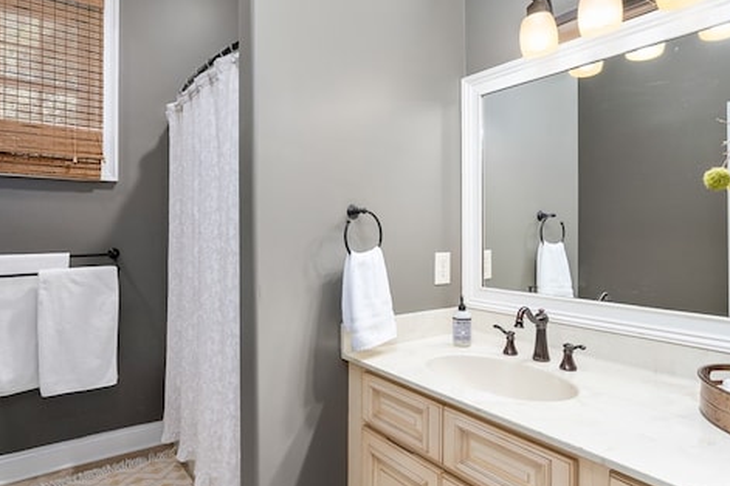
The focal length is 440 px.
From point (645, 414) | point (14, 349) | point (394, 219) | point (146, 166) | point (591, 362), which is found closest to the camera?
point (645, 414)

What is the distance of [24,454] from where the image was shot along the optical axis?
2.20 metres

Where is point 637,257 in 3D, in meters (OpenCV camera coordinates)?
(0.82, 0.04, 1.37)

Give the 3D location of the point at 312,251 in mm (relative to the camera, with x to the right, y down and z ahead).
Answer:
(-175, 27, 1437)

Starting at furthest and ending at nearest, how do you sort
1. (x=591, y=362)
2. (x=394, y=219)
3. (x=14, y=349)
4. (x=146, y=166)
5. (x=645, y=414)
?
1. (x=146, y=166)
2. (x=14, y=349)
3. (x=394, y=219)
4. (x=591, y=362)
5. (x=645, y=414)

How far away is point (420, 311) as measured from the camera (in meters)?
1.71

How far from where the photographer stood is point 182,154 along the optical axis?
2.18 meters

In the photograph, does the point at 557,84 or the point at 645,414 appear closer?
the point at 645,414

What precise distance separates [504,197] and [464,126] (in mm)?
341

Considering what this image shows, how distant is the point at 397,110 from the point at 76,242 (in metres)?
1.89

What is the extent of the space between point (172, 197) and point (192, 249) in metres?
0.39

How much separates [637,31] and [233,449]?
6.45ft

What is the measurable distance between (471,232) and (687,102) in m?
0.80

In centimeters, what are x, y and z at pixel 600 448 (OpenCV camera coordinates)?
(44, 38, 85)

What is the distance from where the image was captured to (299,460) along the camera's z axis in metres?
1.44

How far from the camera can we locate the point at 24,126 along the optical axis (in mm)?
2143

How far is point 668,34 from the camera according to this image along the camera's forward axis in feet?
4.15

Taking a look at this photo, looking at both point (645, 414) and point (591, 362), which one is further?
point (591, 362)

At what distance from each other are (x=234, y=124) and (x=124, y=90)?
4.07ft

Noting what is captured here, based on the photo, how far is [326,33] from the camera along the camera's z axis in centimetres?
145

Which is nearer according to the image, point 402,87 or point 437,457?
point 437,457

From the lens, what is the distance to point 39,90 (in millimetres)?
2182

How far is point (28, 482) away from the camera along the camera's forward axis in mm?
2173
